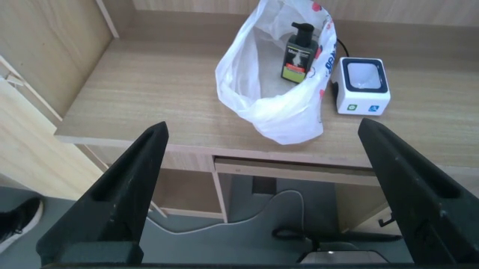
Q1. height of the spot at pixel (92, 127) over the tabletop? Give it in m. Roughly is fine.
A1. 0.00 m

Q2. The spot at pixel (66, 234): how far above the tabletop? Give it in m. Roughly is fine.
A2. 0.34 m

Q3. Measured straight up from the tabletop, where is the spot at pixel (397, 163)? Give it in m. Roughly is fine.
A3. 0.33 m

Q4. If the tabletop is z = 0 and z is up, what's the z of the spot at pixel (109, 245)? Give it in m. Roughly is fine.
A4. 0.34 m

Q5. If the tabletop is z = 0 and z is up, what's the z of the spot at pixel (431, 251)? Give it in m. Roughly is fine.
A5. 0.33 m

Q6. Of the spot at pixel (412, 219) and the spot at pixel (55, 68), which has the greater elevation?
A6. the spot at pixel (412, 219)

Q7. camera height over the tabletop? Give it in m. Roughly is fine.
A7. 0.41 m

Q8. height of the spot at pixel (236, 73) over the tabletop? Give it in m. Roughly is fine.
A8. 0.04 m

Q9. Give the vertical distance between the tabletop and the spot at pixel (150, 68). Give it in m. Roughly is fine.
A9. 0.00 m

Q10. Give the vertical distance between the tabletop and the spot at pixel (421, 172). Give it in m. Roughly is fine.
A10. 0.33 m

